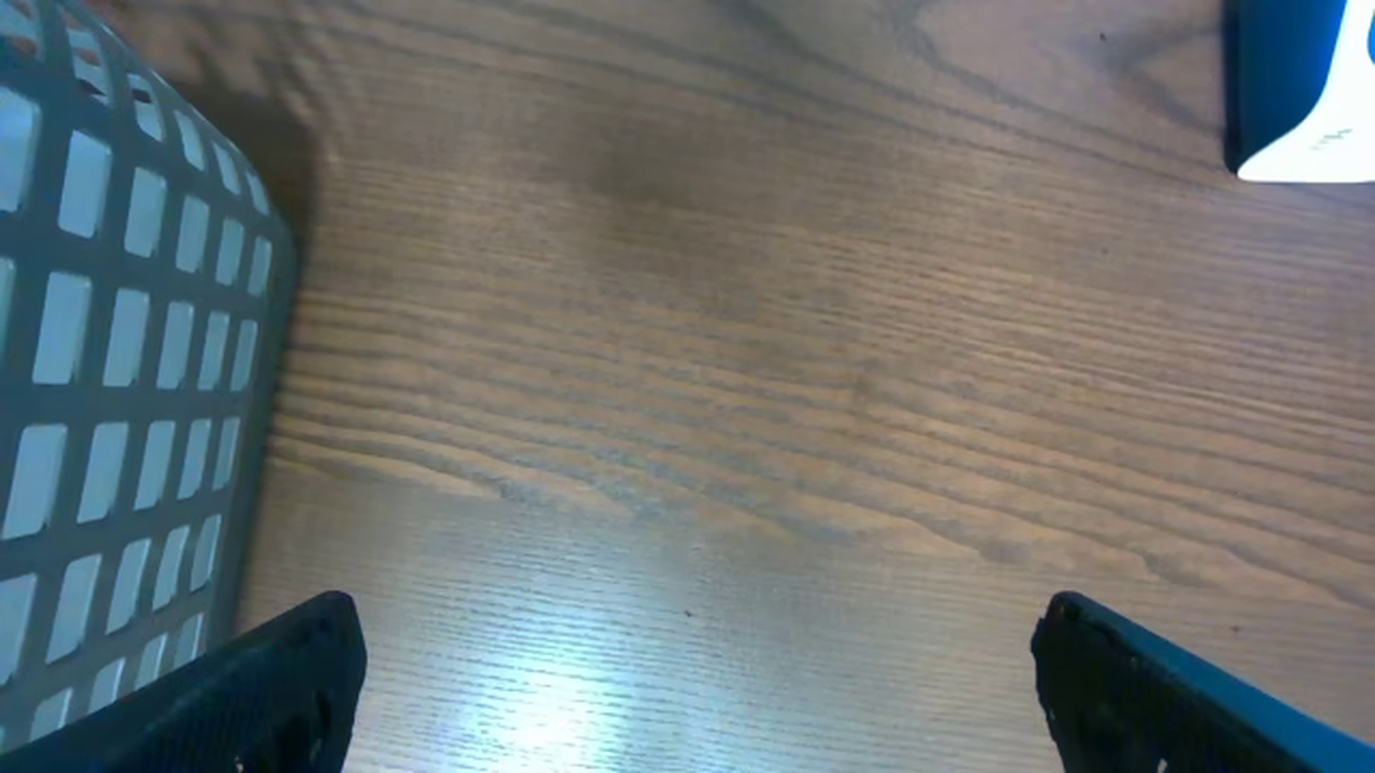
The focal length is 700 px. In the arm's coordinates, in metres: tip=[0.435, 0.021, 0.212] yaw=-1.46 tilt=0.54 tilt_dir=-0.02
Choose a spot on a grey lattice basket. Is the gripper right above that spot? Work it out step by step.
Grey lattice basket: at (145, 245)
Where the gripper would land: (651, 501)
Error right in the picture ≈ -0.142 m
Error up in the picture ≈ 0.079 m
Picture right, in the arm's axes = (cos(yaw), sin(yaw)) = (cos(-1.46), sin(-1.46)) = (0.111, -0.994)
Picture up, in the arm's axes = (-sin(yaw), cos(yaw)) = (0.994, 0.111)
Move = error right · picture right + error up · picture up = -0.142 · (0.111, -0.994) + 0.079 · (0.994, 0.111) = (0.063, 0.150) m
Goal = tip + move = (0.435, 0.021) + (0.063, 0.150) = (0.498, 0.171) m
Distance to move = √(0.063² + 0.150²) = 0.163 m
Lined up (within 0.02 m)? 0.163 ≥ 0.02, so no
